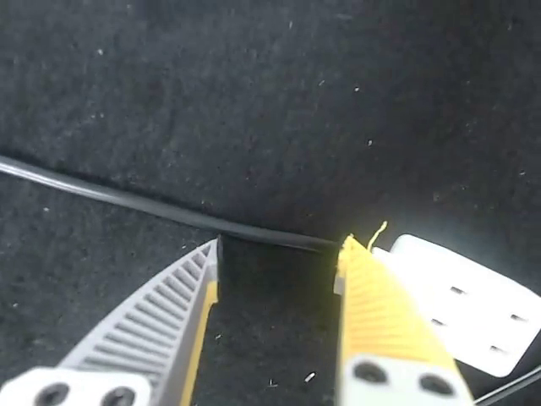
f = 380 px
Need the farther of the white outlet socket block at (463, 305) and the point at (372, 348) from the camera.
the white outlet socket block at (463, 305)
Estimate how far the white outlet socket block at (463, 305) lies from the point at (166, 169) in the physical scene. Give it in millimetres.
107 mm
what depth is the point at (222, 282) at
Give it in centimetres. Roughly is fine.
13 cm
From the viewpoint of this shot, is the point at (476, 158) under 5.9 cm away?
no
